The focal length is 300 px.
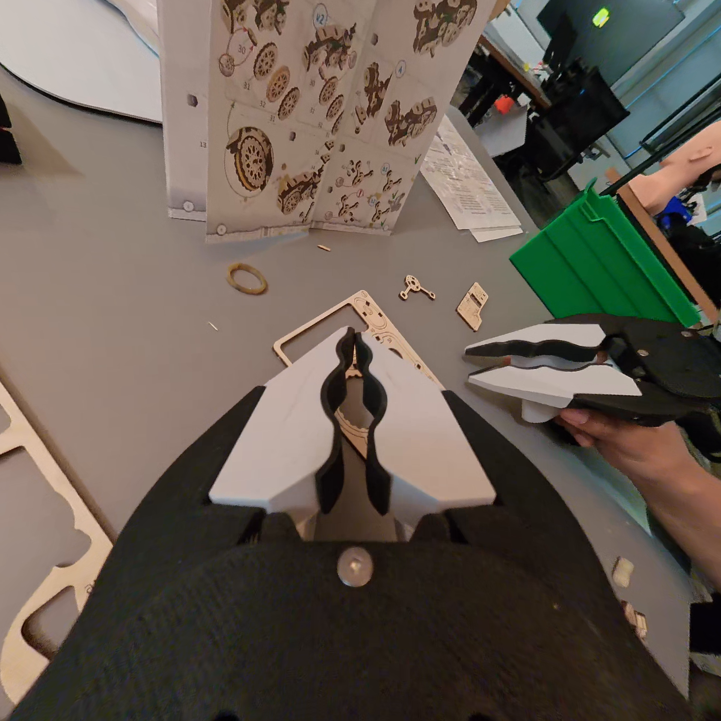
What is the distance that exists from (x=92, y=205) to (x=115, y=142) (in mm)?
48

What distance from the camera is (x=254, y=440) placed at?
0.077 m

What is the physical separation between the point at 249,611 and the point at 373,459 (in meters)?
0.038

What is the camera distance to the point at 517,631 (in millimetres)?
43

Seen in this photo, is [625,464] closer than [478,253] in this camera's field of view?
Yes

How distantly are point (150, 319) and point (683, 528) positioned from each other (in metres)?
0.456

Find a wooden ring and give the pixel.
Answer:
(247, 277)

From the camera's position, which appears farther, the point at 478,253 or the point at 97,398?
the point at 478,253

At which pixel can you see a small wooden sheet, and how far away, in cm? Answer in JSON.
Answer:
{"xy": [472, 306], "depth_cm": 29.8}

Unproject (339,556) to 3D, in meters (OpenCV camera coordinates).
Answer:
(-0.004, 0.033, 0.051)

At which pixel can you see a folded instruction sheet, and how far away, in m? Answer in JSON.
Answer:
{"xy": [296, 116], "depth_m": 0.150}

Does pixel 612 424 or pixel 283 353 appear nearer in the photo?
pixel 283 353

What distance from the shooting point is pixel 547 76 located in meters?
2.571

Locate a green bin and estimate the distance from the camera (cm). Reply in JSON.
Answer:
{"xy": [608, 265], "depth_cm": 34.7}

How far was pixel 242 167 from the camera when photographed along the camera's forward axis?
0.144 m

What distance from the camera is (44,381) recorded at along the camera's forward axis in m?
0.108

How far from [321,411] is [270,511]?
0.098ft

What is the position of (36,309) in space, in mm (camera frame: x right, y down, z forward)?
(-124, -19, 115)

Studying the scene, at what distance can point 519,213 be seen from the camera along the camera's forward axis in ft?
1.734

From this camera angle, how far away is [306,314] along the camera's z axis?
0.607 feet

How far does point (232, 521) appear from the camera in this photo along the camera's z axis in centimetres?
6.0
